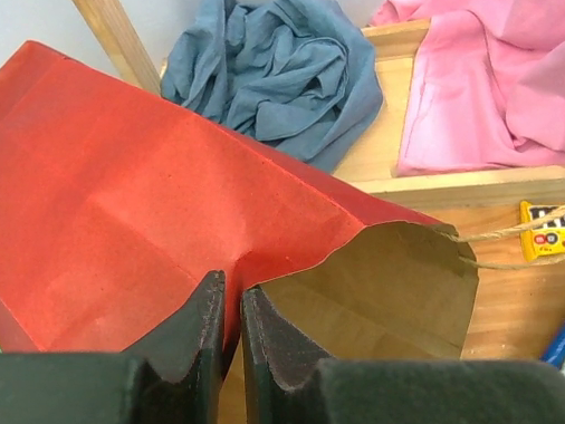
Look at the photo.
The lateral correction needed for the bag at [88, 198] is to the left.
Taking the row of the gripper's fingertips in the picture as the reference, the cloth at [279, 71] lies above it.
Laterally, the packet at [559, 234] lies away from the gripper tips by 323 millimeters to the right.
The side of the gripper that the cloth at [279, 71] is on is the right.
